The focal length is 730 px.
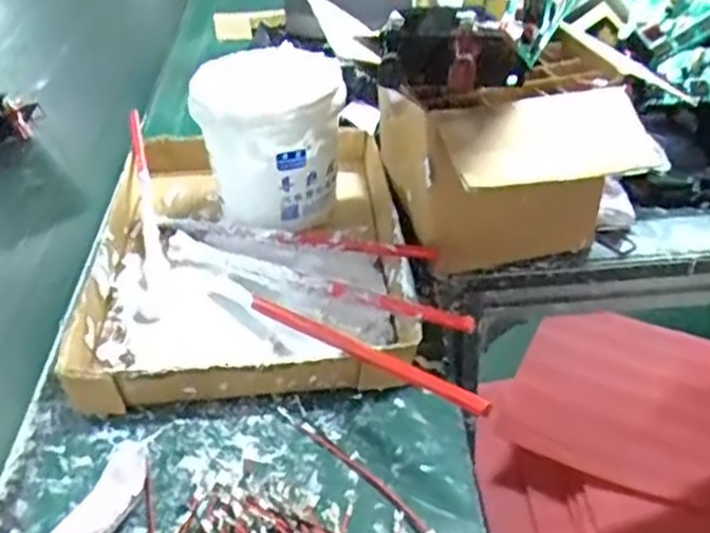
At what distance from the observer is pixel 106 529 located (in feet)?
1.306

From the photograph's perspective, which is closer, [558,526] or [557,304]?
[557,304]

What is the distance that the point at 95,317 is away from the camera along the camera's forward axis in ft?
1.820

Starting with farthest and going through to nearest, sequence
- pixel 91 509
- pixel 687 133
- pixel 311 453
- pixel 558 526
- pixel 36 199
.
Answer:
pixel 558 526
pixel 36 199
pixel 687 133
pixel 311 453
pixel 91 509

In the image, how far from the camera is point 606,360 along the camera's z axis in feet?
3.436

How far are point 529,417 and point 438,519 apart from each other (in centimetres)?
64.2

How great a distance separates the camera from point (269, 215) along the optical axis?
0.637 metres

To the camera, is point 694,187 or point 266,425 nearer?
point 266,425

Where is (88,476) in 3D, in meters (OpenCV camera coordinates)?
(-0.163, 0.128, 0.445)

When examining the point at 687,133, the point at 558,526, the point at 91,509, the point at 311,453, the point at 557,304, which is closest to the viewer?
the point at 91,509

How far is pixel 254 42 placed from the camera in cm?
88.0

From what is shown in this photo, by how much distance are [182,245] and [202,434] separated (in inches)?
7.51

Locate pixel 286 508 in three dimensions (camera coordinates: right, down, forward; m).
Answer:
(-0.038, 0.133, 0.402)

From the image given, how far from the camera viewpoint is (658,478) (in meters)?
0.963

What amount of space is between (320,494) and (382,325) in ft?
0.507

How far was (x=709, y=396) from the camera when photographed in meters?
1.002

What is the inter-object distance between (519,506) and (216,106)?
2.159 feet

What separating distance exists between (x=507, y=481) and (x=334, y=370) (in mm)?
641

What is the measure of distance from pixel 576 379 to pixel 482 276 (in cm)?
53.3

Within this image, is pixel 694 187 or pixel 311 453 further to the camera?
pixel 694 187

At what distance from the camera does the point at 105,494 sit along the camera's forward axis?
416mm

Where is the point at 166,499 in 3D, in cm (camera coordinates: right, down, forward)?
(-11.1, 13.7, 42.9)

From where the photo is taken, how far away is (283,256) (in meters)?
0.620
